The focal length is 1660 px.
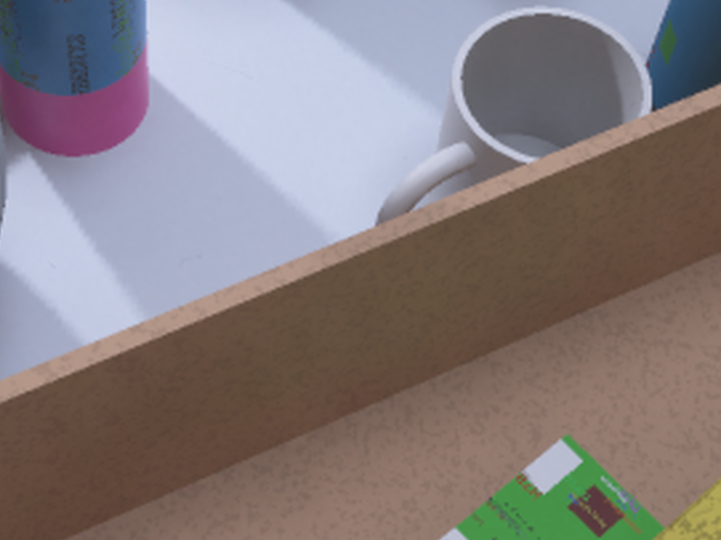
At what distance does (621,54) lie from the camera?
0.613 m

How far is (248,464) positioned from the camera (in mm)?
594

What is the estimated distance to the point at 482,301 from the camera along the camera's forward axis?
0.583m

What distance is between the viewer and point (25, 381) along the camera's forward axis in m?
0.474

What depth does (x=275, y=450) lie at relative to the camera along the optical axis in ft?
1.962

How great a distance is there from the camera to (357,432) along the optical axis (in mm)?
605
